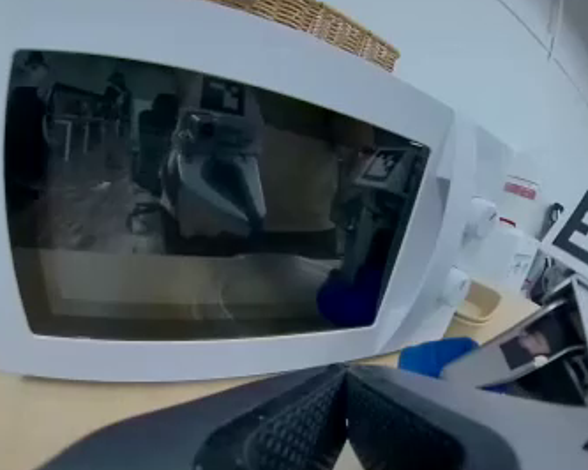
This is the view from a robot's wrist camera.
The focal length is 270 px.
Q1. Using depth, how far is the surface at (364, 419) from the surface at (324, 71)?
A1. 17.3 cm

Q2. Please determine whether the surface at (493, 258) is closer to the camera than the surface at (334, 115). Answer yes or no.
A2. No

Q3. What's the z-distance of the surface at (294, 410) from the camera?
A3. 7.4 cm

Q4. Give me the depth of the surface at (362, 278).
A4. 21.1 cm

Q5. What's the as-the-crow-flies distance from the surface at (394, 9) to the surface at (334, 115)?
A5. 128.6 cm

